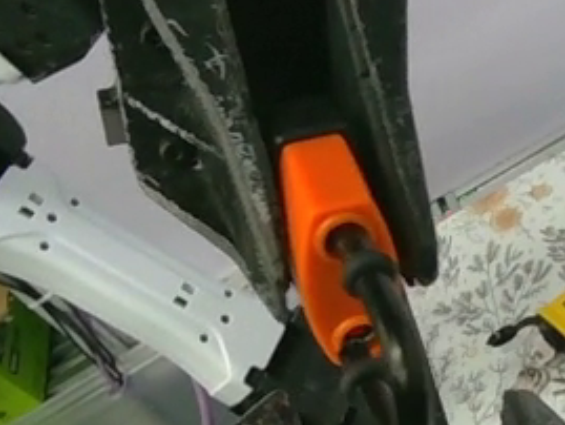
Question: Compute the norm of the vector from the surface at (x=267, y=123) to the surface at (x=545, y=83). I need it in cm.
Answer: Looks like 71.3 cm.

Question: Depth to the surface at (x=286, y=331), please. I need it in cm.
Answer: Somewhere near 59.1 cm.

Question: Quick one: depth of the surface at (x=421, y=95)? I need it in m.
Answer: The camera is 0.858 m from the surface at (x=421, y=95).

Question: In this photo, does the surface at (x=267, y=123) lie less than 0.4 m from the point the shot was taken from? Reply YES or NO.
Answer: YES.

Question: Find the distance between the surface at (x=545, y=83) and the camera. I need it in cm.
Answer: 86.1 cm, roughly.

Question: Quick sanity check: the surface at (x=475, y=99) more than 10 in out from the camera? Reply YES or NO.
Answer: YES.

